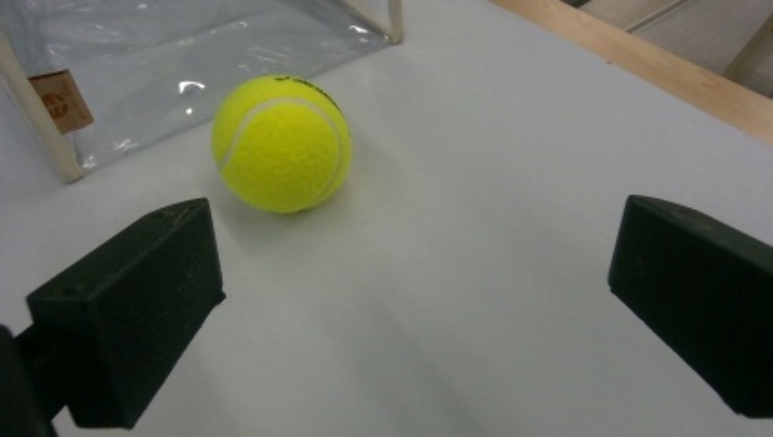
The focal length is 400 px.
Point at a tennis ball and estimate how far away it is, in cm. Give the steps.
Position in the image: (279, 132)
Edges: (212, 143), (349, 143)
Size in pixels = 349 - 212 = 137 px
Actual size ~ 6.2 cm
Depth = focal length * actual size / size in pixels = 400 * 6.2 / 137 = 18.1 cm
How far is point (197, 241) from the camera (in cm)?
8.0
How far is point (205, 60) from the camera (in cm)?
29.1
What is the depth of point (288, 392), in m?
0.160
